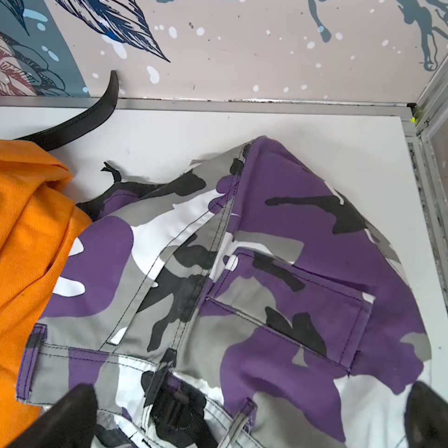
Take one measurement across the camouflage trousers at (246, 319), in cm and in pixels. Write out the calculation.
Real size ≈ 32.6 cm
Opposite edges: (40, 319), (420, 319)
Size in pixels = 420 - 40 = 380 px
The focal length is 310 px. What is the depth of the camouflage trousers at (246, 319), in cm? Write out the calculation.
Depth = focal length * real size / size in pixels = 310 * 32.6 / 380 = 26.6 cm
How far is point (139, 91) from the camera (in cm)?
51.7
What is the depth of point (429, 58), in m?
0.466
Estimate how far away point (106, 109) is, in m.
0.470
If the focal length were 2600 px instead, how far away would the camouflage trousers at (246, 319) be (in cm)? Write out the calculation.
Depth = focal length * real size / size in pixels = 2600 * 32.6 / 380 = 223.1 cm
